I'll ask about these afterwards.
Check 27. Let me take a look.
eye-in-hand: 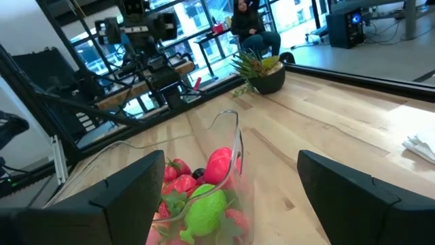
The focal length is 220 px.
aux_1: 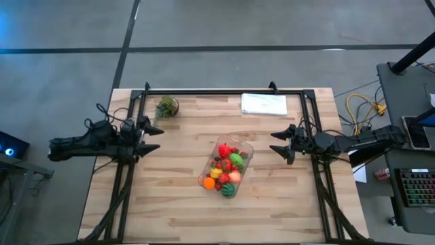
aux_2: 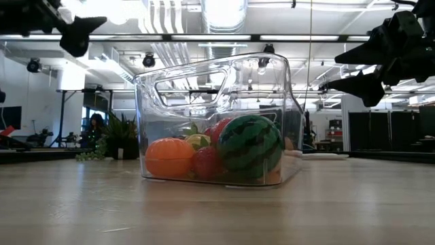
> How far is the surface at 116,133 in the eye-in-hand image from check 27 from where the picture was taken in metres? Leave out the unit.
0.759
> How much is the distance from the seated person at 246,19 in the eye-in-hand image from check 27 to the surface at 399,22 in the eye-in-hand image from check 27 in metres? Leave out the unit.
2.347
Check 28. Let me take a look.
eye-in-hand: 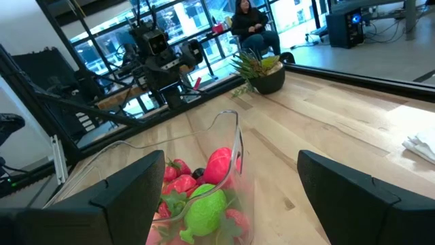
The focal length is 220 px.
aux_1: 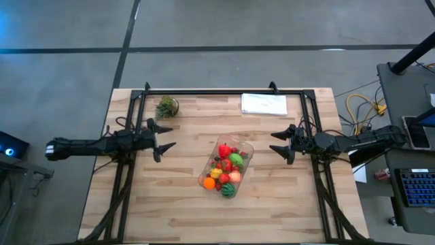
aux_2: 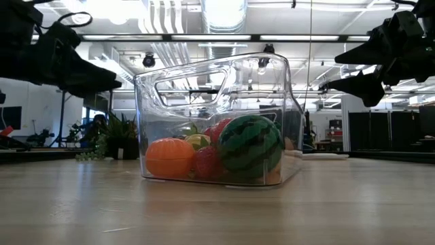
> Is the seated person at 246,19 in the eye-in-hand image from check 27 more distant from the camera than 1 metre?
yes
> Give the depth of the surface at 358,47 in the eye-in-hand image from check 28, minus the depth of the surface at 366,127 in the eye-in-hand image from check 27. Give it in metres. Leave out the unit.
2.683
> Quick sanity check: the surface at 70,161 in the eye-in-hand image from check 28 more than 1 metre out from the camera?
no
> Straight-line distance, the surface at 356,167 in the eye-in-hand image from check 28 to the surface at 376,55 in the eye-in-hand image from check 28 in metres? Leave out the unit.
2.963
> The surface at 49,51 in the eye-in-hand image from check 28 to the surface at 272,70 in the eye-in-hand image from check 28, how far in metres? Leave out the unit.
4.263
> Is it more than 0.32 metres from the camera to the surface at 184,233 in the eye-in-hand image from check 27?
no
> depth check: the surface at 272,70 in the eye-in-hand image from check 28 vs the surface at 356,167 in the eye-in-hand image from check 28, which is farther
surface at 272,70 in the eye-in-hand image from check 28
